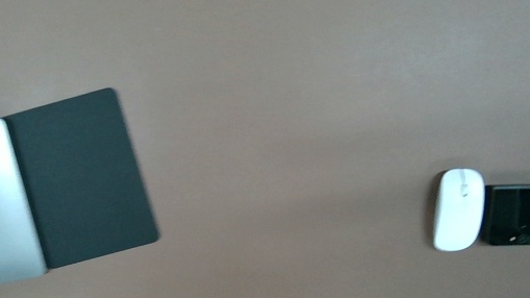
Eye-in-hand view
The true length of the white mouse, not its pixel size, is 0.11m.
The breadth of the white mouse is about 0.06m.
